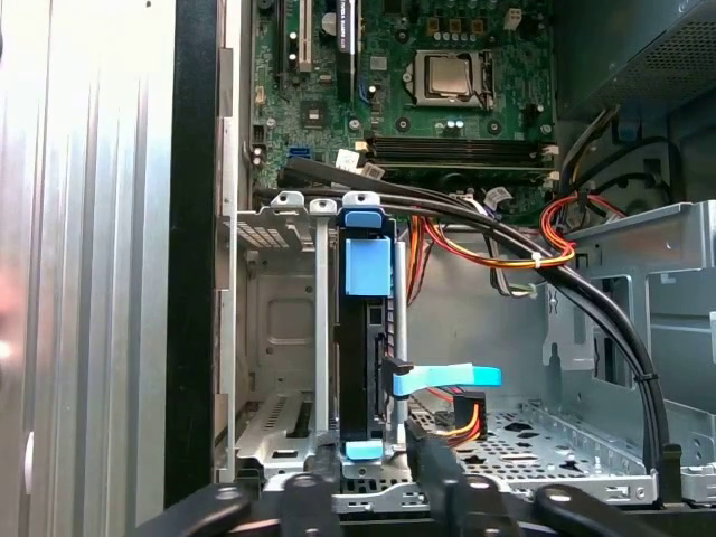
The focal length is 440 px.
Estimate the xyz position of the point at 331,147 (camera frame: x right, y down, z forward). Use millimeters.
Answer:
(-21, -100, 348)

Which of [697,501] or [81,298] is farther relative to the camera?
[81,298]

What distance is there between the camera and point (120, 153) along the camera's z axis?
35.8 cm

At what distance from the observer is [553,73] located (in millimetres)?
366

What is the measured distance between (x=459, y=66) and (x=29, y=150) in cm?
35.3

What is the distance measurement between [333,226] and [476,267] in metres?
0.19

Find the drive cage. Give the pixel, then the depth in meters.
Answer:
(274,324), 0.351 meters

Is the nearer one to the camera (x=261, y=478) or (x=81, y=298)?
(x=261, y=478)

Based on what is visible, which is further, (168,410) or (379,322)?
(379,322)

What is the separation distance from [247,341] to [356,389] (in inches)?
6.58

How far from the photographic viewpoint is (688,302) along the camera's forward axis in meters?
0.28

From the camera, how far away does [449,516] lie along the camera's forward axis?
103mm

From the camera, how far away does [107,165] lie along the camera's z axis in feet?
1.17

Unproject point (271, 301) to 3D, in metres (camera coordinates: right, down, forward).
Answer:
(-0.069, 0.022, 0.352)

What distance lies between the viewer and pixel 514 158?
1.147ft

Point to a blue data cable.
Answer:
(448, 382)

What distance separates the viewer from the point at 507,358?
1.194 ft

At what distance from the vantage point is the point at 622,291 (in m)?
0.28

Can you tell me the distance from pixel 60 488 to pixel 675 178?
0.55 m
